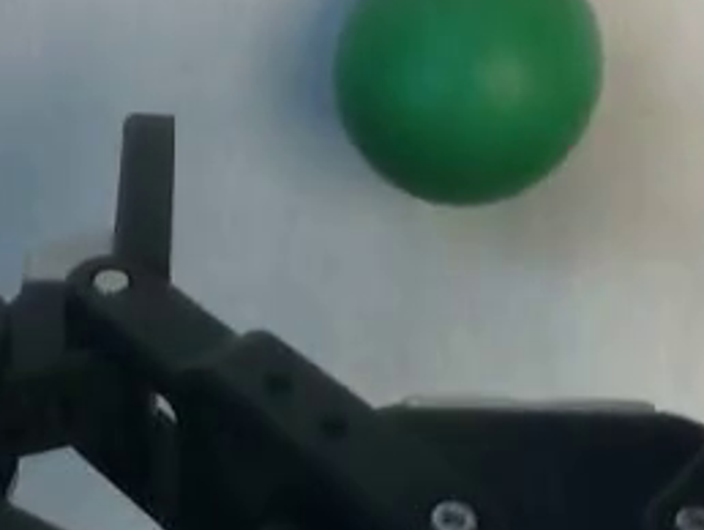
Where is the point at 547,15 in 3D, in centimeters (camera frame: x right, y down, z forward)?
(3.0, -3.8, 26.2)

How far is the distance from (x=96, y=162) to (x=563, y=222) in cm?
9.0

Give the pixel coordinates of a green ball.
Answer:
[470,61]

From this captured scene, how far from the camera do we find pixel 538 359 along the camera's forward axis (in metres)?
0.34

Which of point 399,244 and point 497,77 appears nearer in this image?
point 497,77

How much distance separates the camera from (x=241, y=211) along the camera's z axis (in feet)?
1.04

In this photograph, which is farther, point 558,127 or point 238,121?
point 238,121

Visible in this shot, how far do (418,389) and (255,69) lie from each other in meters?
0.08

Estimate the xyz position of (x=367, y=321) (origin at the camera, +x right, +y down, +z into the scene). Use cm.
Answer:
(0.3, 1.1, 33.3)

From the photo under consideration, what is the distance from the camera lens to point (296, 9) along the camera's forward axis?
0.971 ft

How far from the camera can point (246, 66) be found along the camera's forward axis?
0.30 m

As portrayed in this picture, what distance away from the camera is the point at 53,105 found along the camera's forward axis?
30.5 centimetres

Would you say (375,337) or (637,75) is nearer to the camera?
(637,75)

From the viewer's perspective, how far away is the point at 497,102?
0.857 ft

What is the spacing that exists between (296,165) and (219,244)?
0.90 inches

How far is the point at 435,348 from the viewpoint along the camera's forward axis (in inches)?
13.28

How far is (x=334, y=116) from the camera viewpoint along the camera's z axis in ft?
1.01

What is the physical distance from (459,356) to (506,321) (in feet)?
0.04
